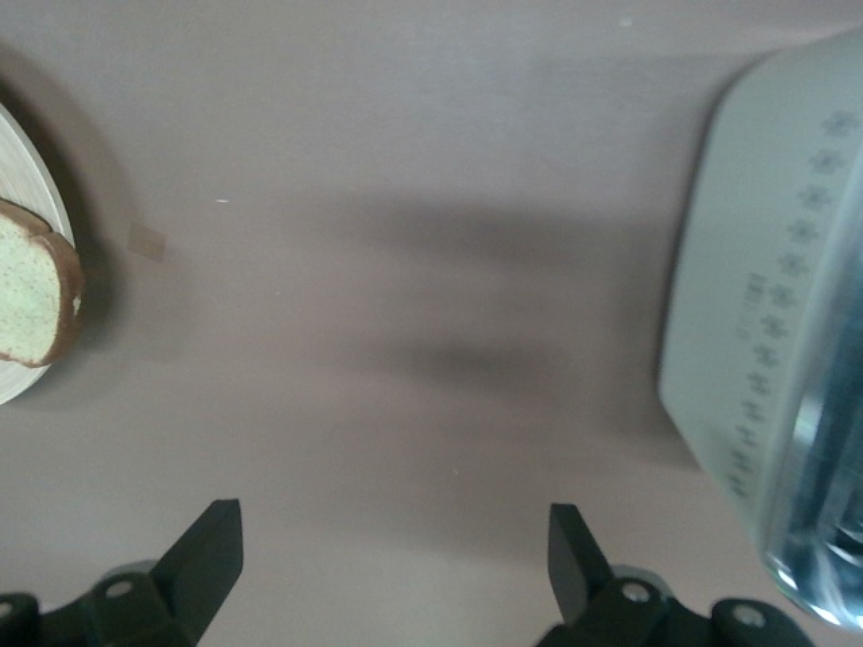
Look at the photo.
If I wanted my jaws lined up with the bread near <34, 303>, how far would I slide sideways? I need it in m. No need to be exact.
About 0.27 meters to the left.
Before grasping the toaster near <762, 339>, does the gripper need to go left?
No
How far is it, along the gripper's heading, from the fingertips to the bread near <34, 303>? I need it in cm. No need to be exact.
Approximately 22 centimeters.
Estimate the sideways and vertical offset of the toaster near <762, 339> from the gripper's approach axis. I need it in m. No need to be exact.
Go 0.16 meters to the right and 0.05 meters up.
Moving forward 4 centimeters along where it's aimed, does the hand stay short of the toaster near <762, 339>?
Yes
